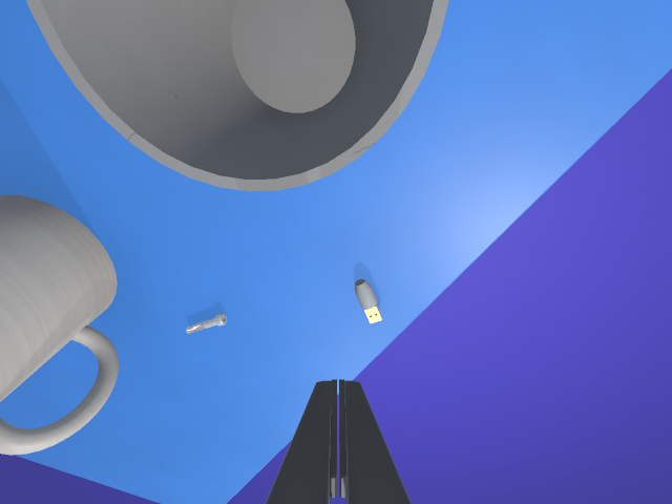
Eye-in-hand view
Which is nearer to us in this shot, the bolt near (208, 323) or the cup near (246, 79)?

Going with the cup.

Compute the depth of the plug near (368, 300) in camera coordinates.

18.4 cm from the camera.

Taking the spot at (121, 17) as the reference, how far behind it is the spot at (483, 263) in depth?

102.0 cm farther.

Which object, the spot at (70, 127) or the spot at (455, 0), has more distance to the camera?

The spot at (70, 127), it's more distant.

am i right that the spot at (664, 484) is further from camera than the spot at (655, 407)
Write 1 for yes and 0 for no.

1

